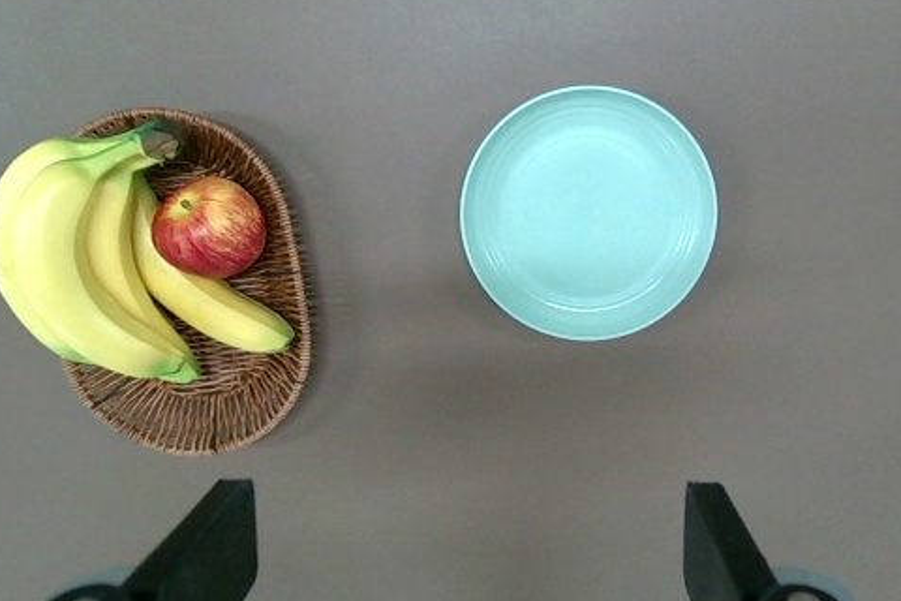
**To push the plate near <590, 190> off the nearer of the photo's left and right edges, which side of it do I poke, left or right?**
left

**Is it true that the red-yellow apple is anywhere but the left half of the image?**
no

**What sign is the red-yellow apple's horizontal offset from centre if leftward counts as positive, positive or negative?**
positive

